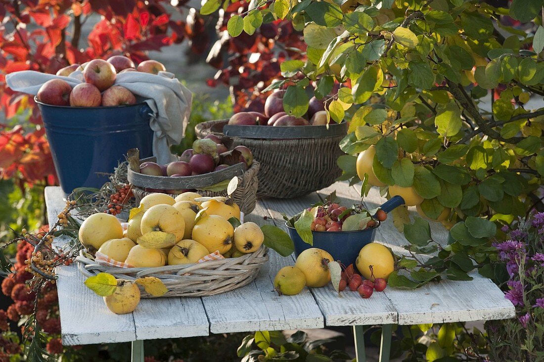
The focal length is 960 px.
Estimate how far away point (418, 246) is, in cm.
199.8
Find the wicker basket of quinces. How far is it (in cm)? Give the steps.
Pixel: (177, 245)
Edge pixels: (84, 245), (288, 239)
Size in the image = √((288 − 84)² + (245 − 239)²) = 204 px
Actual size ≈ 38.3 cm
Depth = focal length × actual size / size in the image = 960 × 38.3 / 204 = 180.2 cm
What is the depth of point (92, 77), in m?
2.409
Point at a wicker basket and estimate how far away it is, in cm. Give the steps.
Pixel: (191, 282)
Edge pixels: (83, 274), (258, 273)
Size in the image = √((258 − 83)² + (274 − 273)²) = 175 px
Actual size ≈ 32.5 cm
Depth = focal length × actual size / size in the image = 960 × 32.5 / 175 = 178.3 cm
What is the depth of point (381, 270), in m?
1.853
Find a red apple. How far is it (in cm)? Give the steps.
Pixel: (55, 92)
Edge pixels: (36, 95), (71, 91)
Size in the image = √((71 − 36)² + (95 − 91)²) = 35 px
Actual size ≈ 8.7 cm
Depth = focal length × actual size / size in the image = 960 × 8.7 / 35 = 238.6 cm
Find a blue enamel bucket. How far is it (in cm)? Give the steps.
Pixel: (342, 239)
Edge pixels: (295, 254), (403, 203)
Size in the image = √((403 − 295)² + (254 − 203)²) = 119 px
Actual size ≈ 23.4 cm
Depth = focal length × actual size / size in the image = 960 × 23.4 / 119 = 188.8 cm
